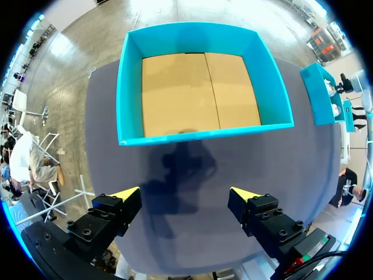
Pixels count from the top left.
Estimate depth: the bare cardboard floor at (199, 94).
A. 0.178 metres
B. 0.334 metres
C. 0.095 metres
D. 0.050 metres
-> B
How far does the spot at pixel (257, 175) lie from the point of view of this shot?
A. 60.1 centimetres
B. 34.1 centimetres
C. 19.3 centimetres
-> B
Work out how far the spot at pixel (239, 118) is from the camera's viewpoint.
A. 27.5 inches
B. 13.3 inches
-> B
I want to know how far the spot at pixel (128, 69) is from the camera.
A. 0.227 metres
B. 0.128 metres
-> A
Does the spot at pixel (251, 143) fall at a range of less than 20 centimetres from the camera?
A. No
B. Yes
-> A
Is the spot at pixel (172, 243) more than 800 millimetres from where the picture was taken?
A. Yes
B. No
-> B
